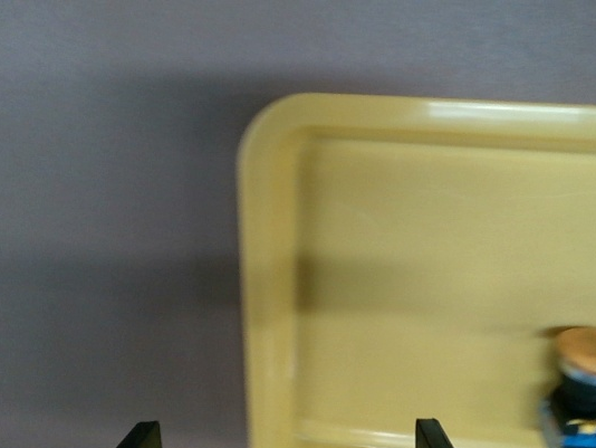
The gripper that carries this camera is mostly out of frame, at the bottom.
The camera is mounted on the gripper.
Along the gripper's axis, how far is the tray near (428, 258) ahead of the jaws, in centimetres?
9.3 centimetres along the approach axis.
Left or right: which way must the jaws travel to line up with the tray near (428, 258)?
Right for the tray near (428, 258).
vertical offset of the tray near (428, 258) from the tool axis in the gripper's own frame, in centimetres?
It's 5.6 centimetres up.
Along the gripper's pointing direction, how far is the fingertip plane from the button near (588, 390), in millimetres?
Approx. 72 millimetres.
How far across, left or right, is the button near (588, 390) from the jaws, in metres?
Approximately 0.163 metres right.
